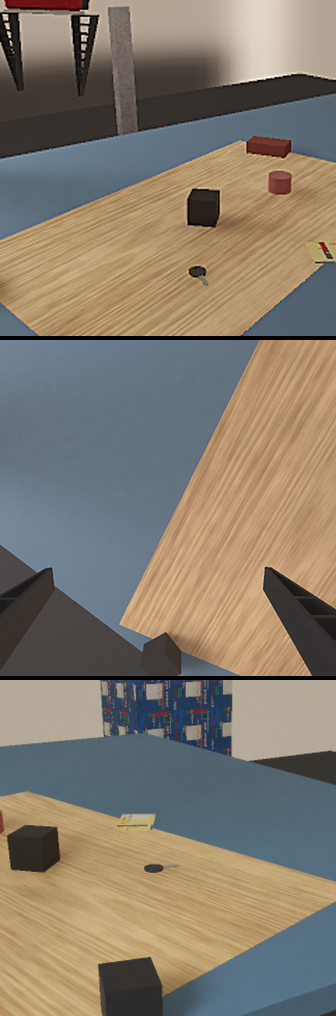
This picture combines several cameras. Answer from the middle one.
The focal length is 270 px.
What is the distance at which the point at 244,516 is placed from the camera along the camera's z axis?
0.335m

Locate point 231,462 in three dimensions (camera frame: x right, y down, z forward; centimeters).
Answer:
(7.5, -5.4, 31.8)

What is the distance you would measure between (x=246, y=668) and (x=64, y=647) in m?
1.453

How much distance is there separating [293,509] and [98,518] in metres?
0.243

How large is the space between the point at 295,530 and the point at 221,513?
0.095 m

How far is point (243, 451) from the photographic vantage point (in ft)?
1.031

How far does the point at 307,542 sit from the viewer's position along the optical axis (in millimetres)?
340

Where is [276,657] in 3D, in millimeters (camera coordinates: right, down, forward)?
(156, 214, 387)

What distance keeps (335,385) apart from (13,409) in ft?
1.186

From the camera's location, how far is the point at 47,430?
319 millimetres

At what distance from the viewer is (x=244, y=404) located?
11.84 inches

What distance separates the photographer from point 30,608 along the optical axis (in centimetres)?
11.3

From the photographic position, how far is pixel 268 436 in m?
0.308

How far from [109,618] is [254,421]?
12.67 inches

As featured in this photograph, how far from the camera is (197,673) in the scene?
15.80 inches

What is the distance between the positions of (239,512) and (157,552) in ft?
0.385

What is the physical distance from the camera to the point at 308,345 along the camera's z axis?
0.283m

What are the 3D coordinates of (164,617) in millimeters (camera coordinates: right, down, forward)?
(-4, 153, 378)
